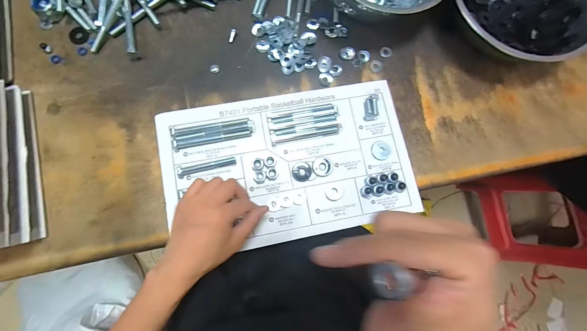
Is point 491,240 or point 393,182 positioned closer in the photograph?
point 393,182

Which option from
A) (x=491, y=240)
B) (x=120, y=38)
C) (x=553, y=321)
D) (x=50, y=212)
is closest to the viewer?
(x=50, y=212)

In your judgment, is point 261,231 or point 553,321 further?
point 553,321

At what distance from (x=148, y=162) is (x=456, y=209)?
1.322m

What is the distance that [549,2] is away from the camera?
0.426 metres

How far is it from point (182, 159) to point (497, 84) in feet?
1.766

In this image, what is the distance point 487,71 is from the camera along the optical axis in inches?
17.03

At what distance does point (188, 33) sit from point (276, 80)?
168mm

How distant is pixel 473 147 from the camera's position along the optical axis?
1.358 ft

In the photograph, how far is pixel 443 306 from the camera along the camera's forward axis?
0.140 meters

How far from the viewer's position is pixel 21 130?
1.176 feet

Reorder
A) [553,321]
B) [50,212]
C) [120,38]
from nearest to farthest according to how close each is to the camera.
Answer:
1. [50,212]
2. [120,38]
3. [553,321]

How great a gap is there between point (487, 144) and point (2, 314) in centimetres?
169.8

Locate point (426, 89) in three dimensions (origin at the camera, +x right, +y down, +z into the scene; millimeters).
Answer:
(228, -130, 428)

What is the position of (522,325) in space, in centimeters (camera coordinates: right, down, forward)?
(100.2, 69.7, 109.2)

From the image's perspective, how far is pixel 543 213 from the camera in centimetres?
117.9

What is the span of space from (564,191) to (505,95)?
0.589 m

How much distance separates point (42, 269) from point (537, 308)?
1.709 m

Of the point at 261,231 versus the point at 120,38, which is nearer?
the point at 261,231

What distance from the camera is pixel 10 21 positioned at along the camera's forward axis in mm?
407

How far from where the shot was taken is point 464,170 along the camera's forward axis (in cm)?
40.8

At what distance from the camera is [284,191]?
0.383 m

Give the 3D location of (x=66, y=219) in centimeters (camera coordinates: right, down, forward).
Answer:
(-33.0, 7.8, 36.3)
